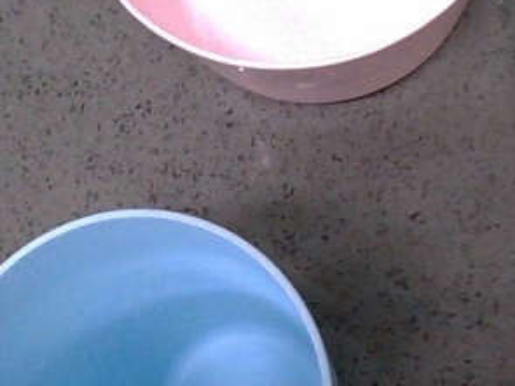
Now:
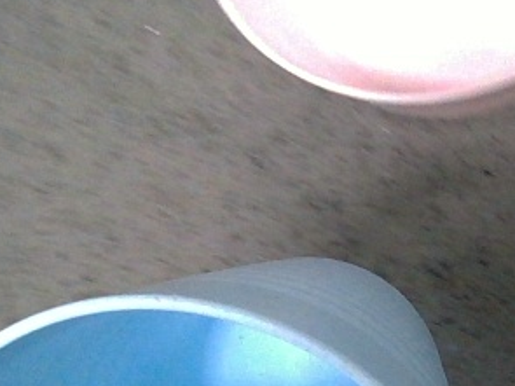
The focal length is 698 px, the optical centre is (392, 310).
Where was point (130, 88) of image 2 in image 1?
[3, 45]
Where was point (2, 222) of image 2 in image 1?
out of view
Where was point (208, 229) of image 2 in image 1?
[65, 185]
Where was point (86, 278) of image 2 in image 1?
out of view
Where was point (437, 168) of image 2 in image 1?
[290, 149]
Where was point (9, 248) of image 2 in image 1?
out of view
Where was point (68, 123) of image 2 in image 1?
out of view
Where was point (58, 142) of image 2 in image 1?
out of view
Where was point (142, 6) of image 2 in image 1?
out of view
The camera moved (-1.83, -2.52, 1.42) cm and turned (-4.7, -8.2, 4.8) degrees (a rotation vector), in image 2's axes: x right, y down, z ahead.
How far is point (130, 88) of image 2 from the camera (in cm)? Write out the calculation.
Match in image 1: (3, 45)
Lens distortion: small
Corrected for the turn = (3, 45) rotated by (4.7, 8.2, -4.8) degrees = (93, 27)
Disparity in y = 27 − 88 = -61 px
Pixels from centre = 27 − 310 = -283 px
Depth = (focal length × move down − pixels from centre × move ahead) ÷ disparity = (698 × (-2.52) − (-283) × 1.42) ÷ (-61) = (-1758.96 − (-401.86)) ÷ (-61) = -1357.1 ÷ (-61) = 22.2 cm
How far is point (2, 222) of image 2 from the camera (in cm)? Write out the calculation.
Match in image 1: out of view, so can't triangulate
Depth ≈ 22.7 cm
